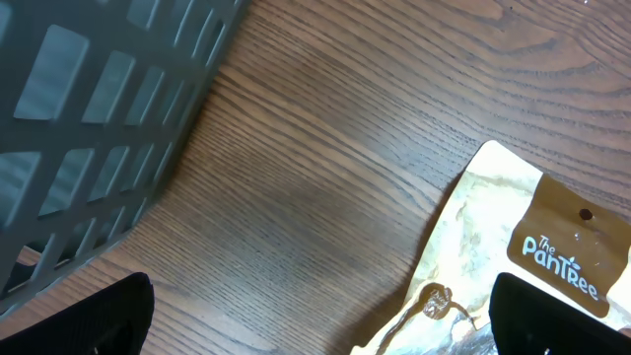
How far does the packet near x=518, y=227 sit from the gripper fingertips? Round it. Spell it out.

Seventeen centimetres

